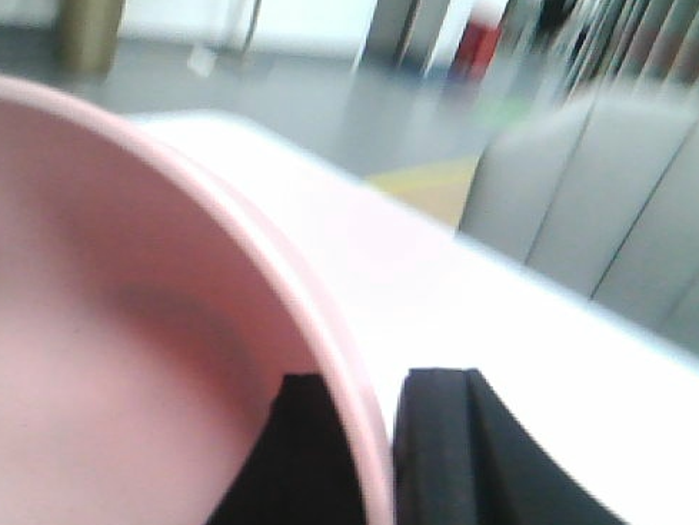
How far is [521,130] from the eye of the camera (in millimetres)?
1049

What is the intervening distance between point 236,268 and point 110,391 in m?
0.045

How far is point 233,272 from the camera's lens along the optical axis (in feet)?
0.425

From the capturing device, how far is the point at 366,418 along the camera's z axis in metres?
0.091

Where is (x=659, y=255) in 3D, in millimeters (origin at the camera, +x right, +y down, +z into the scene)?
(455, -11, 1029)

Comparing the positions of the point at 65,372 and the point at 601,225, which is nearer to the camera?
the point at 65,372

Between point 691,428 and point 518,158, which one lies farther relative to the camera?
point 518,158

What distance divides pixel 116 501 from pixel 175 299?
4.4cm

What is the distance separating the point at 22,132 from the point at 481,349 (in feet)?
1.516

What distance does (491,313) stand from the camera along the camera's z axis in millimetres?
591

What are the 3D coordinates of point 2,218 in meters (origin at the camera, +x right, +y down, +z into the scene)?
(-0.064, -0.008, 0.132)

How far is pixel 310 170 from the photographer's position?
76.0 centimetres

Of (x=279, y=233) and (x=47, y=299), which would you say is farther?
(x=47, y=299)

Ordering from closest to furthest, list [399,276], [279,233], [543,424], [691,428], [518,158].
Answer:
[279,233] < [543,424] < [691,428] < [399,276] < [518,158]

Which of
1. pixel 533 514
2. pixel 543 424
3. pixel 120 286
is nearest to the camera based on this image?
pixel 533 514

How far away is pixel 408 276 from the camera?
608 mm

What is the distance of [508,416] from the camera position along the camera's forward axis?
0.319 feet

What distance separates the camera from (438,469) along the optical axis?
0.297 feet

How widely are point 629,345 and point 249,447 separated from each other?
53.7 cm

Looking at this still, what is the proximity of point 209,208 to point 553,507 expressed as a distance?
57mm

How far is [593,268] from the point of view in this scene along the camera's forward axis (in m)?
1.091

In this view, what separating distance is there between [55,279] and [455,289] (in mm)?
492

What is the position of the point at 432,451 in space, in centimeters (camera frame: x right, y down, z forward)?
(1.1, 2.5, 9.4)
